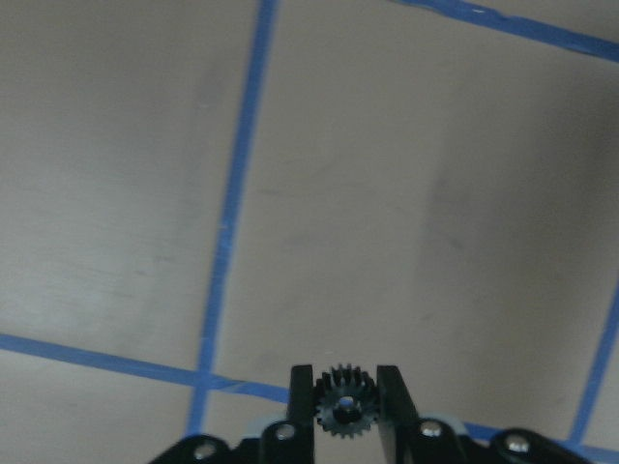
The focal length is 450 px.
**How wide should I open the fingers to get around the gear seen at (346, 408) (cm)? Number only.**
1.8

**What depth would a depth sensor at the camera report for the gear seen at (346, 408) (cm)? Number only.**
13.5

